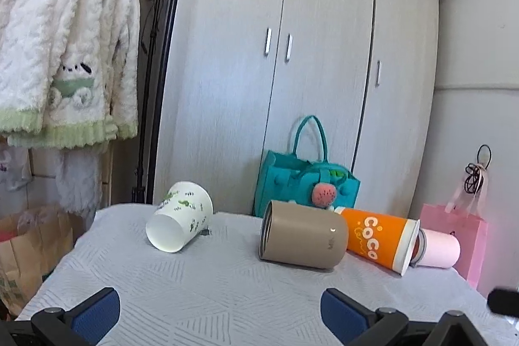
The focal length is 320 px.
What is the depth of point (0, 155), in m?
0.951
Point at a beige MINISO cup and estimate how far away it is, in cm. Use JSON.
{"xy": [298, 235], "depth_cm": 36.2}
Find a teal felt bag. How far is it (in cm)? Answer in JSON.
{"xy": [286, 176], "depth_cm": 84.5}
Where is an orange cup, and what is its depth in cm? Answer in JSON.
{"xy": [384, 239], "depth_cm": 39.8}
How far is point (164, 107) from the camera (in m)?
0.934
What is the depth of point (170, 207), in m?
0.369
